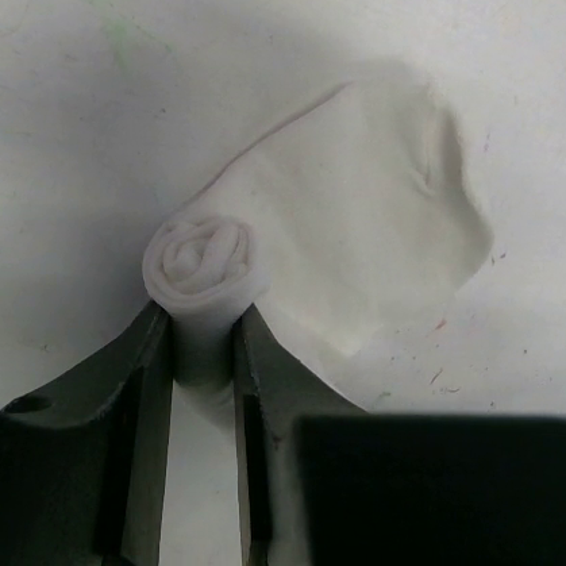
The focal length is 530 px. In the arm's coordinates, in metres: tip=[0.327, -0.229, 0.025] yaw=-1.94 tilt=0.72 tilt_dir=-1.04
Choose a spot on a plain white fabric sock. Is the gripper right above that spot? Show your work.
Plain white fabric sock: pixel (354, 197)
Spot straight below the gripper: (183, 287)
Offset right in the image ≈ 0.065 m
Offset up in the image ≈ 0.022 m
Image right, in the arm's axes = (cos(yaw), sin(yaw)) = (cos(-1.94), sin(-1.94)) = (-0.361, -0.933)
Image up, in the arm's axes = (-sin(yaw), cos(yaw)) = (0.933, -0.361)
Move = offset right × image right + offset up × image up = 0.065 × (-0.361, -0.933) + 0.022 × (0.933, -0.361) = (-0.003, -0.069) m
Target = tip + move = (0.327, -0.229) + (-0.003, -0.069) = (0.324, -0.298) m
Distance to move = √((-0.003)² + (-0.069)²) = 0.069 m
Lined up (within 0.02 m)? 0.069 ≥ 0.02, so no
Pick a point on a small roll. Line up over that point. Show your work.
Small roll: pixel (204, 272)
Spot straight below the gripper: (183, 287)
Offset right in the image ≈ -0.004 m
Offset up in the image ≈ 0.014 m
Image right, in the arm's axes = (cos(yaw), sin(yaw)) = (cos(-1.94), sin(-1.94)) = (-0.361, -0.933)
Image up, in the arm's axes = (-sin(yaw), cos(yaw)) = (0.933, -0.361)
Move = offset right × image right + offset up × image up = -0.004 × (-0.361, -0.933) + 0.014 × (0.933, -0.361) = (0.015, -0.001) m
Target = tip + move = (0.327, -0.229) + (0.015, -0.001) = (0.342, -0.230) m
Distance to move = √(0.015² + (-0.001)²) = 0.015 m
Lined up before the move (within 0.02 m)? 0.015 < 0.02, so yes
